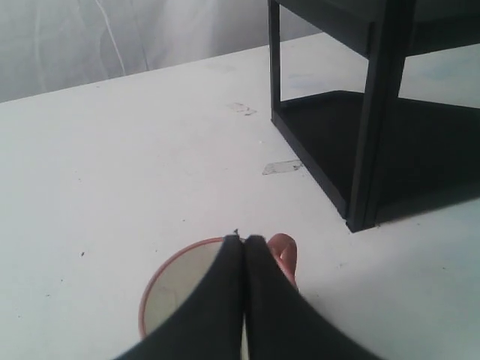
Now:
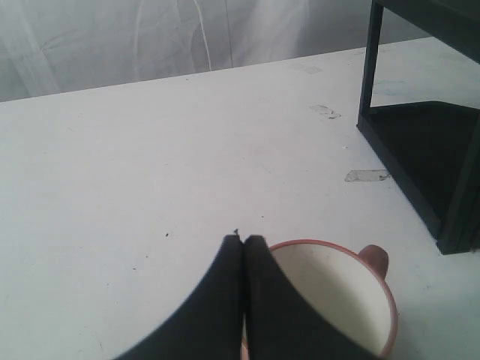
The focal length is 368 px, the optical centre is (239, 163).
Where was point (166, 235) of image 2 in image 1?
[82, 254]
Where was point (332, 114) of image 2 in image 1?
[248, 111]
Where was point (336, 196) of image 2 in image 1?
[255, 191]
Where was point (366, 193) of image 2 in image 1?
[282, 184]
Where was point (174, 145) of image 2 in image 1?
[88, 157]
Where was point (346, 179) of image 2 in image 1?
[263, 173]
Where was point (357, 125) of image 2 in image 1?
[271, 120]
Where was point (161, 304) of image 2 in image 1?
[79, 327]
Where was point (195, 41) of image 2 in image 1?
[104, 46]
